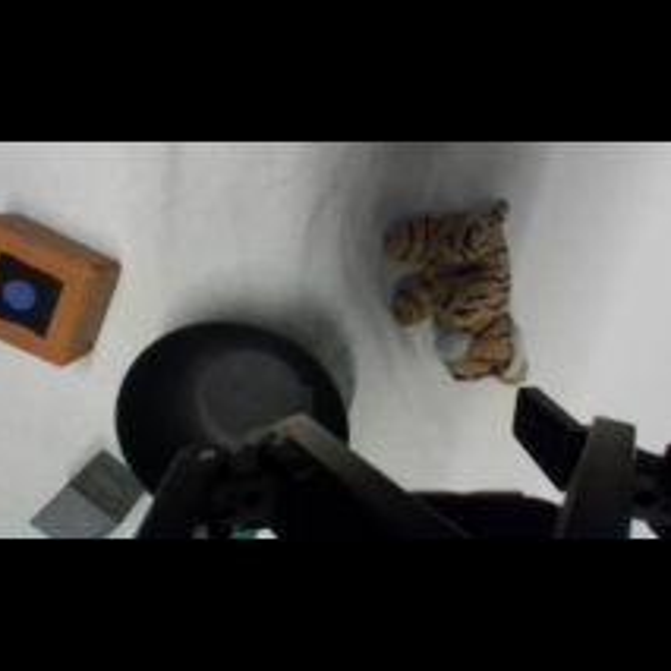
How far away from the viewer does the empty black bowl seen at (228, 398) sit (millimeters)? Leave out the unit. 341
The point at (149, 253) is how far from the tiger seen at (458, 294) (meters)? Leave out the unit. 0.24
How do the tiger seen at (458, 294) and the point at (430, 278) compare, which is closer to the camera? tiger seen at (458, 294)
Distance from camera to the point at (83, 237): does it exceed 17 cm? yes
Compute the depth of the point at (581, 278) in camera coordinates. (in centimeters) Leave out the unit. 31
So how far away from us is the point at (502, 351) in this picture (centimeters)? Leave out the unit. 28
